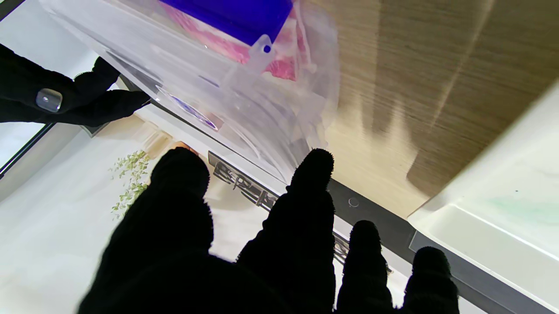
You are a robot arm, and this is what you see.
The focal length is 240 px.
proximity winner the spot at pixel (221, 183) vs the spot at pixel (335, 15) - the spot at pixel (335, 15)
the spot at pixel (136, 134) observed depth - 85 centimeters
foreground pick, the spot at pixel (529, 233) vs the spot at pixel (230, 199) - the spot at pixel (529, 233)
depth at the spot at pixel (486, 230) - 23 centimeters
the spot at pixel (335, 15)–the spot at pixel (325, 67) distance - 4 centimeters
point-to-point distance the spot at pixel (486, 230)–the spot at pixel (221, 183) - 55 centimeters
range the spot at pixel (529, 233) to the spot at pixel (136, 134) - 100 centimeters
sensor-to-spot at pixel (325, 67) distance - 16 centimeters
